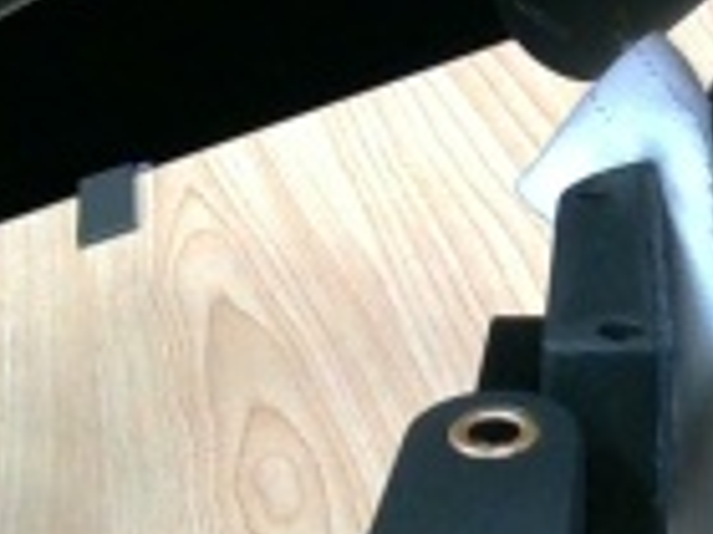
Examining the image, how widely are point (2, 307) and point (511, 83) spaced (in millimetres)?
199

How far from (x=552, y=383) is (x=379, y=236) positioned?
0.954ft

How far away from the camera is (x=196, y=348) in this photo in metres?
0.37

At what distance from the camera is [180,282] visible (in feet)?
1.30

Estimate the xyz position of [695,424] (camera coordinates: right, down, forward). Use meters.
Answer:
(0.035, 0.017, 0.113)

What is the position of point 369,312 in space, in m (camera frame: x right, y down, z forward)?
(0.006, 0.014, 0.355)

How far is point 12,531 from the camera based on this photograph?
33.0cm

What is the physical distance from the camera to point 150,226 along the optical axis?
428 millimetres

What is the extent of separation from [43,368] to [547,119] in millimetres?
190

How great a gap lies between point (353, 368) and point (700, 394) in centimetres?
22.6

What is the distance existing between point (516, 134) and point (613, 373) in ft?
1.06

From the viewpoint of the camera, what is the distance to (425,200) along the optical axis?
1.286 ft

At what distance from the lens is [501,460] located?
0.09m

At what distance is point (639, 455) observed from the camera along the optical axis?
0.301ft

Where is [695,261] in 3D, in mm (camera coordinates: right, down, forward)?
(38, 0, 119)

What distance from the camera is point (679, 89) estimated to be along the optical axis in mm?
129

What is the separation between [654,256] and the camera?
0.348 feet
